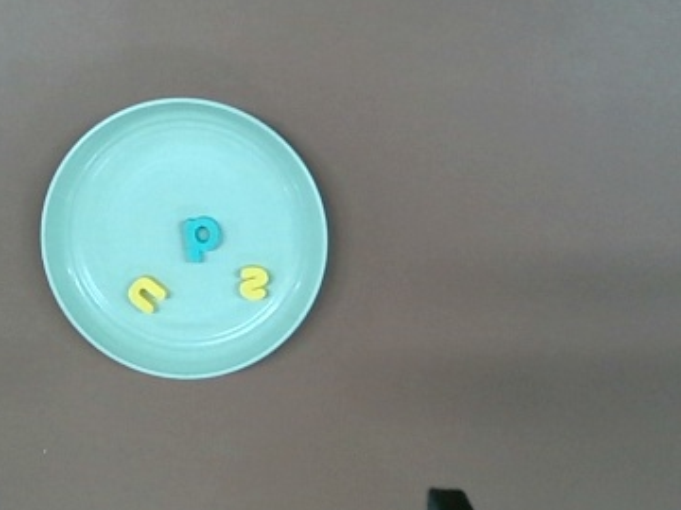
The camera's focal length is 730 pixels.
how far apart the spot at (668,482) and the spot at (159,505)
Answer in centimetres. I'd say 39.4 centimetres.
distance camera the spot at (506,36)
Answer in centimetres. Somewhere near 51.2 centimetres.
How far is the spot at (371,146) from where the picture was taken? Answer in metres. Its depth is about 0.520 metres.
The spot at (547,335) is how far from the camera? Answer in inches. It's 22.0 inches away.
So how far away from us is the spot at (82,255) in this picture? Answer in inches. Approximately 20.1 inches.
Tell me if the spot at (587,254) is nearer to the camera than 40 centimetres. no
